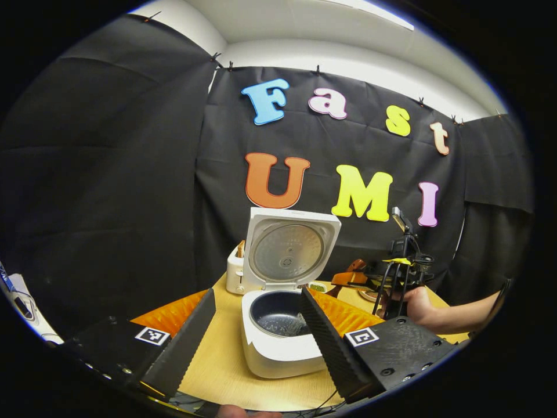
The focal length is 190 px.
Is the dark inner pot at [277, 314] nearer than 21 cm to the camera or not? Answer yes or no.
no
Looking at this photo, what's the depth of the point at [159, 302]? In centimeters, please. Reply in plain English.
The point at [159, 302] appears at a camera distance of 63.5 cm.
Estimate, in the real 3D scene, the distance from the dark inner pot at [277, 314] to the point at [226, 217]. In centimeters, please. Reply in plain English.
Straight-line distance, the dark inner pot at [277, 314] to the point at [226, 217]: 55.6 cm.
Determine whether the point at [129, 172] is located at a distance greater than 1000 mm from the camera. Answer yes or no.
no
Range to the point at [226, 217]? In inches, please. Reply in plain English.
The distance between the lens and the point at [226, 217] is 33.2 in.
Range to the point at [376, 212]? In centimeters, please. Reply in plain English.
The distance between the lens and the point at [376, 212] is 87.8 cm.
